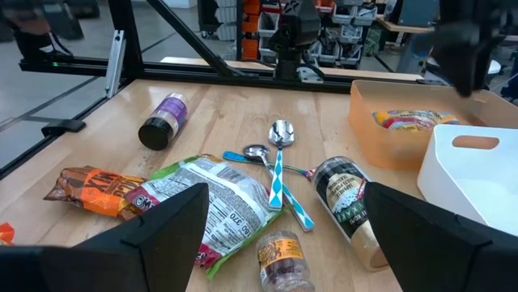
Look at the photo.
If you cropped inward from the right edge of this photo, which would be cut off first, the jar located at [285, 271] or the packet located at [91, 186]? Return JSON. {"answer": "the jar"}
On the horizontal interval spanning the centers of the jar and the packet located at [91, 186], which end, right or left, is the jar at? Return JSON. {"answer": "right"}
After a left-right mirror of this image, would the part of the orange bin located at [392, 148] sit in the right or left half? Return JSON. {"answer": "left"}
